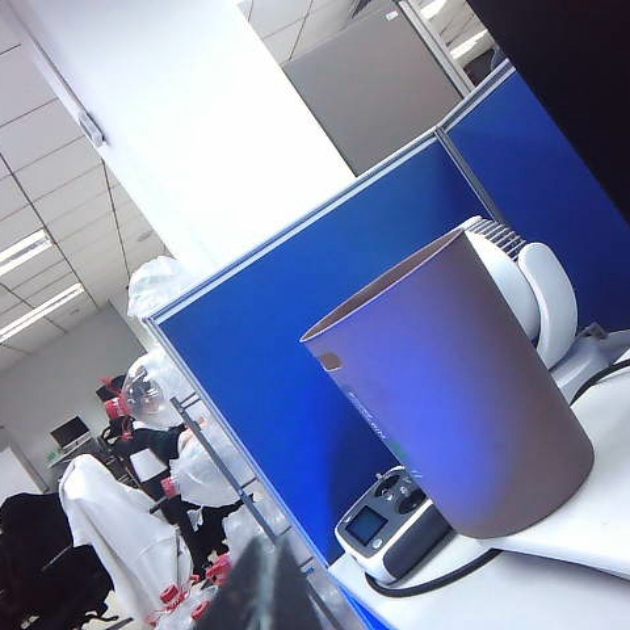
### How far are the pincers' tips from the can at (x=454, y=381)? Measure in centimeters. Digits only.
44.5

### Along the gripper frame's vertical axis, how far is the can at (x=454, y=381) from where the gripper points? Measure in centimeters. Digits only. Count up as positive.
-24.2

